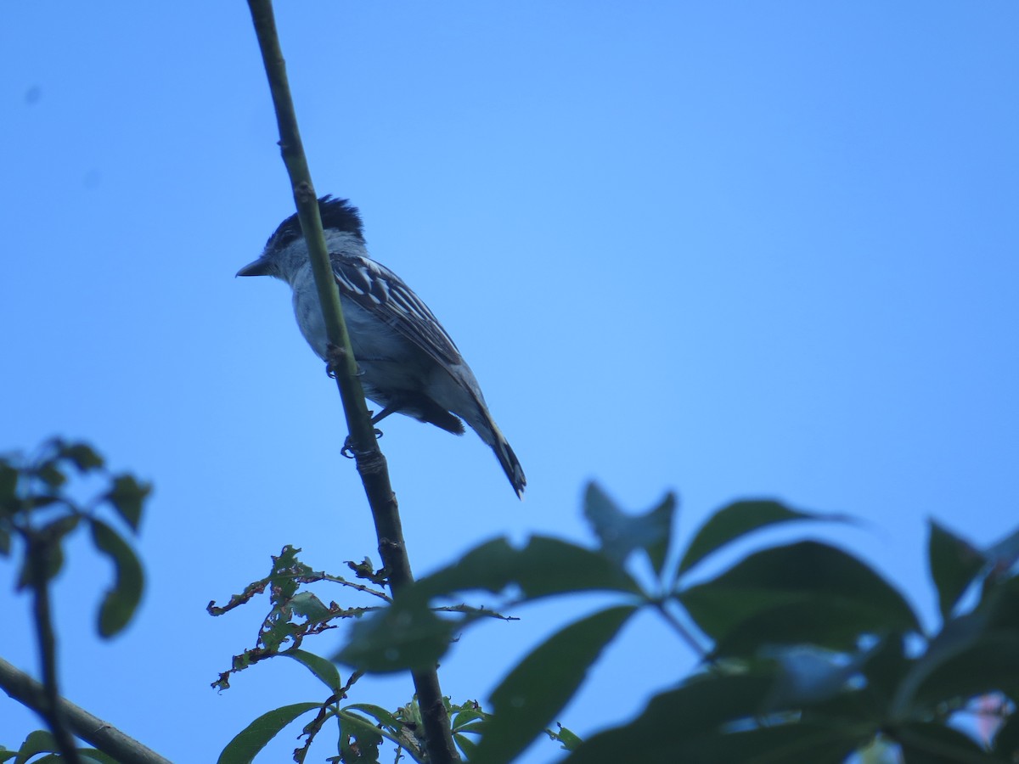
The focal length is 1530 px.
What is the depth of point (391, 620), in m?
0.59
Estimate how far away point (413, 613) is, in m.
0.59
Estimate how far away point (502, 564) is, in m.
0.59
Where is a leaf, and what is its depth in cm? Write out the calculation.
Position in the image: (796, 594)
Edge pixels: (681, 600), (905, 600)
Size in the image = 905 - 681 = 224 px
Actual size ≈ 8.5 cm
Distance from the camera = focal length * actual size / size in the image = 1530 * 8.5 / 224 = 58.1 cm
